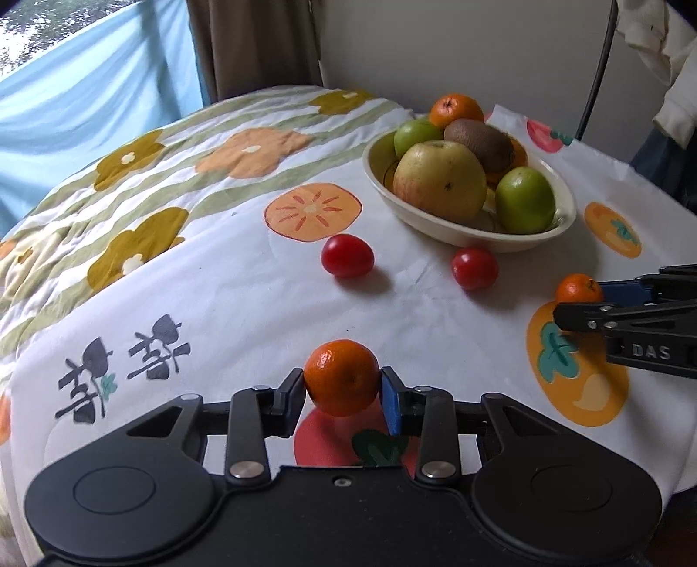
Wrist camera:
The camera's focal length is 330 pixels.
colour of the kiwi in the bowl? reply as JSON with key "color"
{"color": "brown"}
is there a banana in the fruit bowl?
No, there's no banana in the bowl.
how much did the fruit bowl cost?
Can't tell the bowl's price from a photo.
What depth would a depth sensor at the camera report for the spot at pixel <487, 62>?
67.6 centimetres
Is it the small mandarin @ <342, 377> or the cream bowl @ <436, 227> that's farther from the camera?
the cream bowl
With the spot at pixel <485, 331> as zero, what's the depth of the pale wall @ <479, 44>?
45.4 centimetres
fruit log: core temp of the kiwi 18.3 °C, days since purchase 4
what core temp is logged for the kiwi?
The kiwi's logged core temp is 18.3 °C.
